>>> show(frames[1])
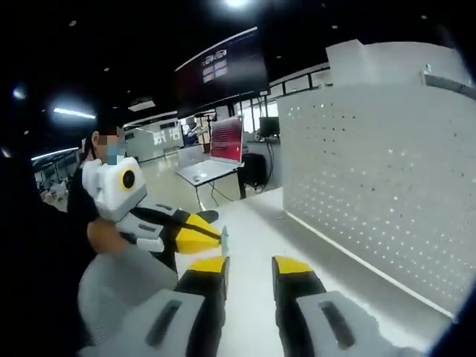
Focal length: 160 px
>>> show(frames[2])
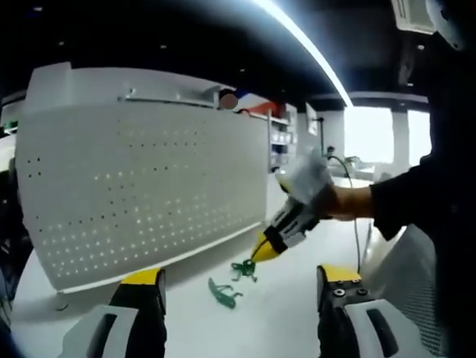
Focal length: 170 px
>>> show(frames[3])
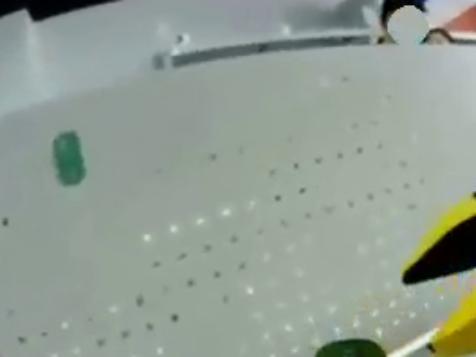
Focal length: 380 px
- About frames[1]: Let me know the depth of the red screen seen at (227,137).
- 0.811 meters
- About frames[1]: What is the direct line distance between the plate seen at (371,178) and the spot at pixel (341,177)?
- 0.077 meters
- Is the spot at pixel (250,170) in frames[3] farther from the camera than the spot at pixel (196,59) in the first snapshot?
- no
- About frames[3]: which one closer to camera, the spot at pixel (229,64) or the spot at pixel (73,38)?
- the spot at pixel (229,64)
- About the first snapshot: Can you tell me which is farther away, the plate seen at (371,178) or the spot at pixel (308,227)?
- the spot at pixel (308,227)
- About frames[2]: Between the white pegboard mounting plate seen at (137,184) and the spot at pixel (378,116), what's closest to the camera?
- the white pegboard mounting plate seen at (137,184)
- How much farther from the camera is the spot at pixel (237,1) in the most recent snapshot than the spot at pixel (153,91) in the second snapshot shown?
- 0.505 meters
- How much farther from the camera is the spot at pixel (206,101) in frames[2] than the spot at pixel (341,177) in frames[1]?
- 2.680 meters
